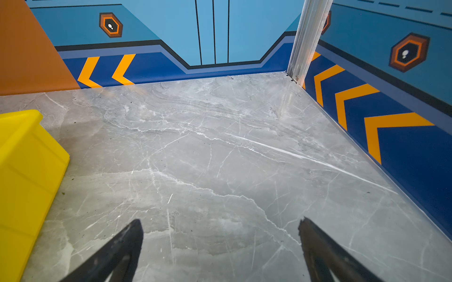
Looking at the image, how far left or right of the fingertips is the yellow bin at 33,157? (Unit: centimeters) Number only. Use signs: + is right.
-21.0

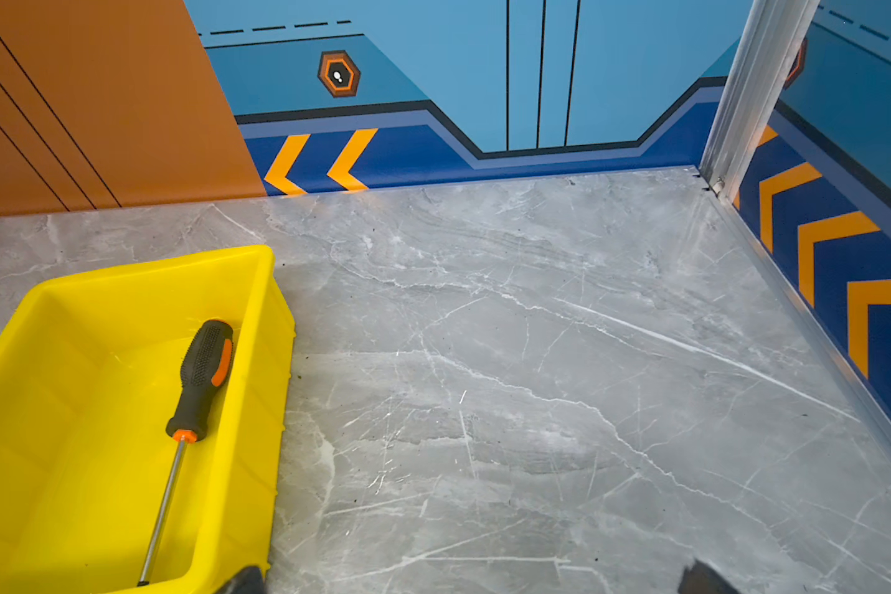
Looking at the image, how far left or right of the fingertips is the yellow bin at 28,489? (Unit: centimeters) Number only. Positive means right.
-30.1

